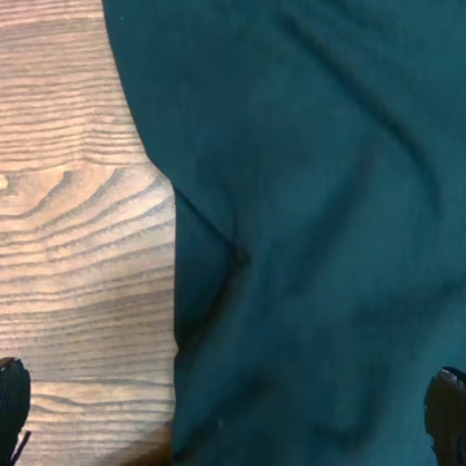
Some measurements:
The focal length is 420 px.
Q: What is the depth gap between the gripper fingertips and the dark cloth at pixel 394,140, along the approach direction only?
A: roughly 6.2 inches
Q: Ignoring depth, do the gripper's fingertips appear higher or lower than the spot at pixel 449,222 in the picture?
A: lower
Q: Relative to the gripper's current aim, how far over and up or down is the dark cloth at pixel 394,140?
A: 3.5 inches to the right / 0.7 inches up
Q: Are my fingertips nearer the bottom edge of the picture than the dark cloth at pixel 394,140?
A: yes
